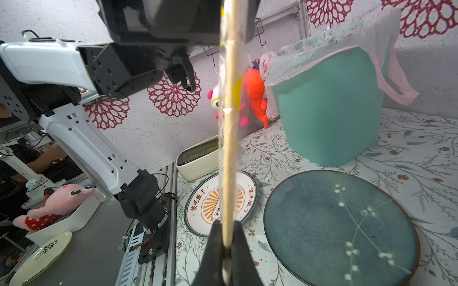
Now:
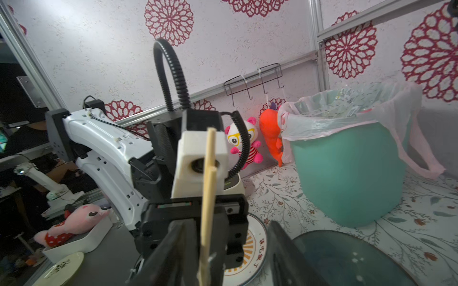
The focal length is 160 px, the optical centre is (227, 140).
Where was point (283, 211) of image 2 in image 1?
[270, 164]
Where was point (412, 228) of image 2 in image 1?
[388, 158]
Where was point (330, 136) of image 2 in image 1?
[311, 69]
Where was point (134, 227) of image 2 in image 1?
[119, 188]
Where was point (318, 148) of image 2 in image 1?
[301, 87]
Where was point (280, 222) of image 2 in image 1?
[268, 173]
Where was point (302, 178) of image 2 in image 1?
[287, 130]
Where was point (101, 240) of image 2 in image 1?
[89, 218]
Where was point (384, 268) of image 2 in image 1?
[363, 191]
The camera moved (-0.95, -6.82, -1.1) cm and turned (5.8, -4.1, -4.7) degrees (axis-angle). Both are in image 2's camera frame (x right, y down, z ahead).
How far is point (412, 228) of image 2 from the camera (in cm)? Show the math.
In image 1: (388, 158)
Lens distortion: small, but non-square pixels can throw off triangulation
Depth ≈ 33.0 cm
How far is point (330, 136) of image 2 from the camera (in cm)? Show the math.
In image 1: (311, 69)
Lens distortion: small, but non-square pixels can throw off triangulation
Depth ≈ 29.4 cm
